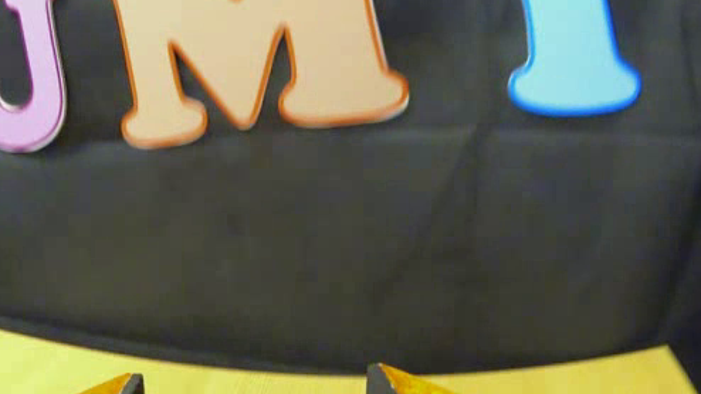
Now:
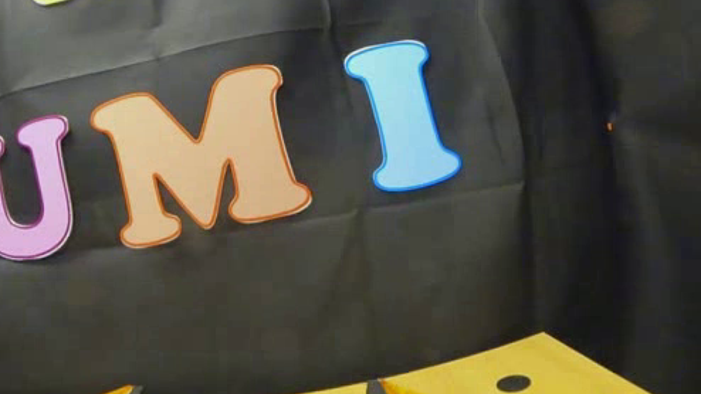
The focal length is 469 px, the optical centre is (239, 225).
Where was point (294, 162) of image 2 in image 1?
[387, 41]
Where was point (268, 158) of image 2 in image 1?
[347, 29]
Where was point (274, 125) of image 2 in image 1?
out of view
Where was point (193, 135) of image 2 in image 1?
out of view
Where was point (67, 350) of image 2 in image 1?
[62, 272]
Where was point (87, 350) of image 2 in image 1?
[84, 275]
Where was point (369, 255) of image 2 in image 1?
[482, 199]
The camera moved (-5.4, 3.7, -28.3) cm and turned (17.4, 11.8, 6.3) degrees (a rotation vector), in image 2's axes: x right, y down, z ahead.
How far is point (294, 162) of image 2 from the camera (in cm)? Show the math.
Same point in image 1: (387, 41)
Lens distortion: too large to triangulate
Estimated depth ~ 83.6 cm
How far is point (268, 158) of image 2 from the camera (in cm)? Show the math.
Same point in image 1: (347, 29)
Lens distortion: too large to triangulate
Estimated depth ~ 83.5 cm
